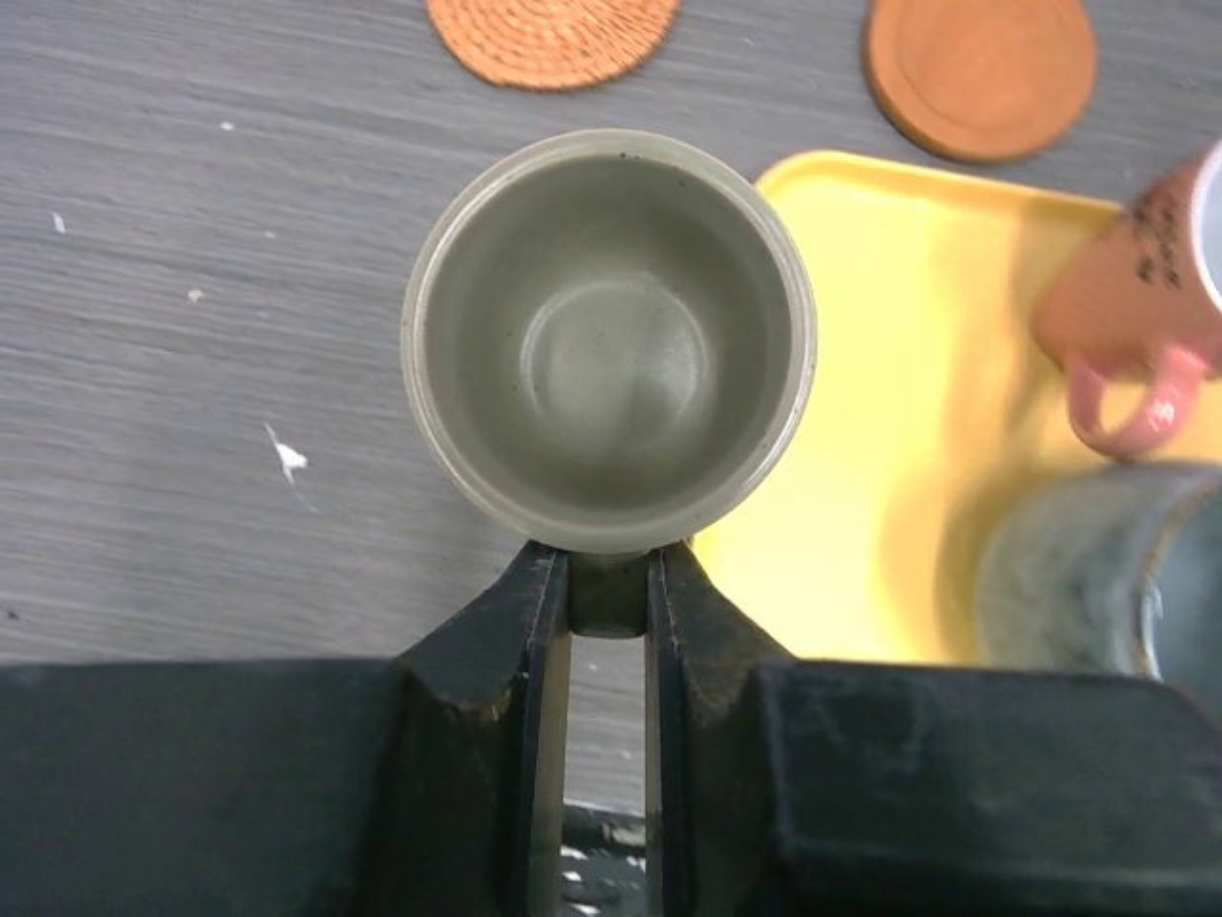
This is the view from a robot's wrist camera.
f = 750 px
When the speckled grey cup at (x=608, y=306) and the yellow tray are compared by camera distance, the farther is the yellow tray.
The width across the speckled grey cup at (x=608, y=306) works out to 6.3 cm.
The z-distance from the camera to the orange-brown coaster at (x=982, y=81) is 28.5 cm.
